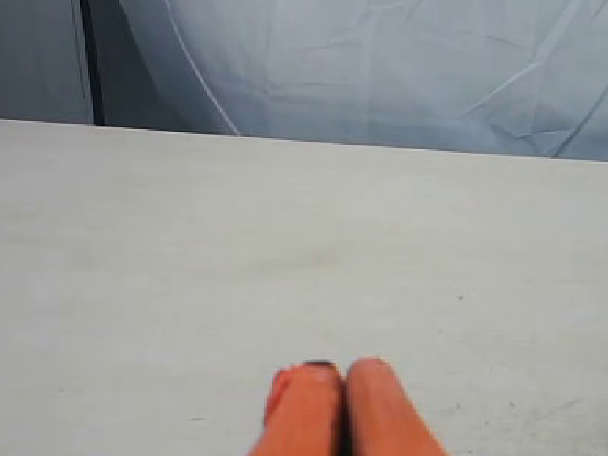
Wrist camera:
the spot at (267, 250) observed depth:
514 millimetres
distance between the spot at (267, 250) and the spot at (49, 408):
179 millimetres
estimated depth of the spot at (154, 5):
750 millimetres
